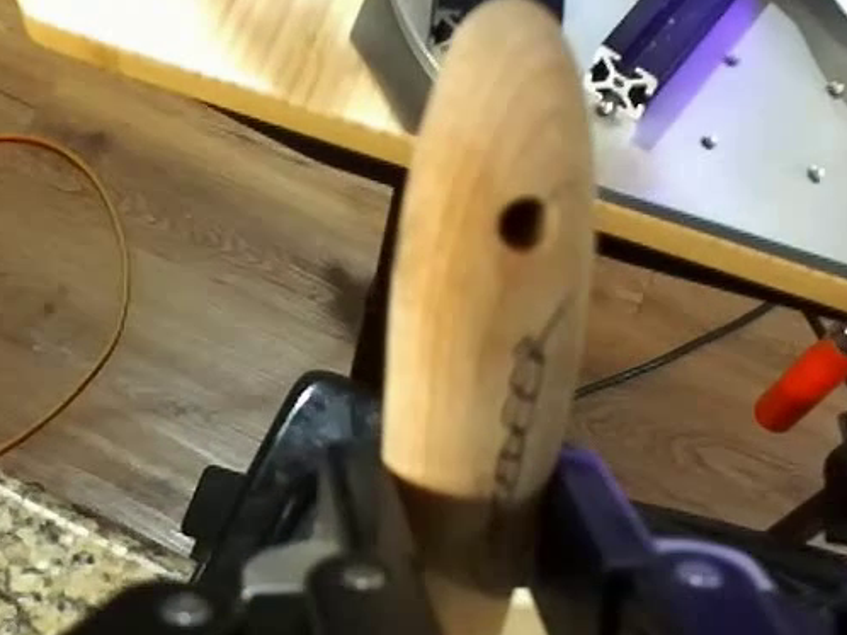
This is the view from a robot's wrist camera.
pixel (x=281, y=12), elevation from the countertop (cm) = 0.0
